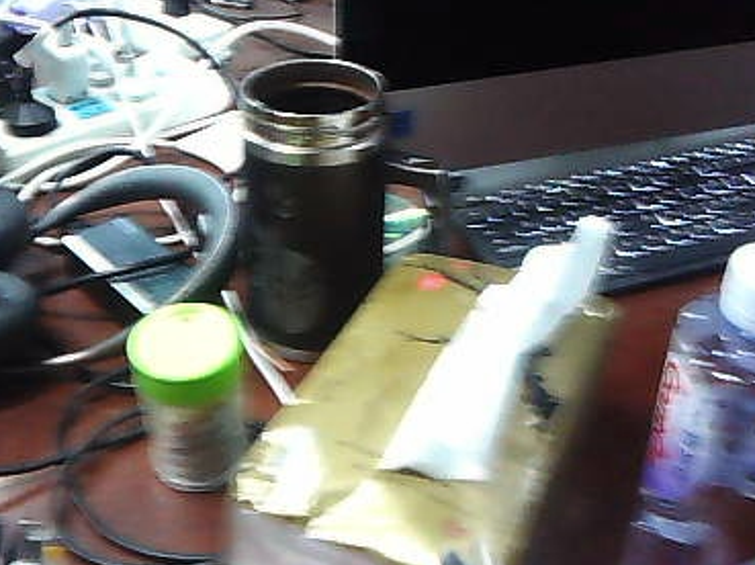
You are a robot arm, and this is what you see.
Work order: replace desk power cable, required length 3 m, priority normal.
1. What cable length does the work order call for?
3 m
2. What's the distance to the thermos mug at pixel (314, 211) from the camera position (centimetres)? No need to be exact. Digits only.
48
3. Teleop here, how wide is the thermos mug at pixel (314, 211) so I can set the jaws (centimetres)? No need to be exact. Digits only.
8
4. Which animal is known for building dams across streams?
Beavers are known for building dams across streams.
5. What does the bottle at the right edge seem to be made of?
It seems to be made of clear plastic.
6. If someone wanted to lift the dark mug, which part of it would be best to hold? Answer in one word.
Handle
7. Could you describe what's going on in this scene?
This is a cluttered reddish-brown desk with a keyboard, a dark mug, a small jar with a green lid, and an open tissue pack. Headphones and a tangle of cables fill the left side, and a bottle with a white cap stands on the right. The picture is somewhat blurry.
